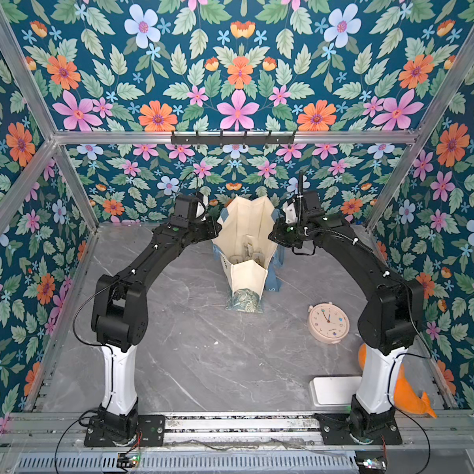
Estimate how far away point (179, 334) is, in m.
0.93
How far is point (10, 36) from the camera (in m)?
0.74
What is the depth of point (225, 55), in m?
0.78
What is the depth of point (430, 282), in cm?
93.7
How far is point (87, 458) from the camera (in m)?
0.73
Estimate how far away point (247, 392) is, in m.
0.82
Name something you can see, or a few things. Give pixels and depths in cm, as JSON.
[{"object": "black hook rail", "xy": [212, 140], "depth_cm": 93.9}, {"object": "aluminium base rail", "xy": [28, 442], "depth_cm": 75.1}, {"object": "pink round alarm clock", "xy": [328, 322], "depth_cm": 92.2}]
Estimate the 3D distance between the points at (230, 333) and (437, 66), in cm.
96.7
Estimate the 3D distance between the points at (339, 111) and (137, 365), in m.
0.99
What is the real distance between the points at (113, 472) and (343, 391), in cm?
62.8
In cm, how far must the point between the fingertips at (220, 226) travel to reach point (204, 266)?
21.2
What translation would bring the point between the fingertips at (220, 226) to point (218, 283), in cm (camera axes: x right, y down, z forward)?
-0.5, 19.6, 10.5
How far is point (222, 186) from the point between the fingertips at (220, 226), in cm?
24.8
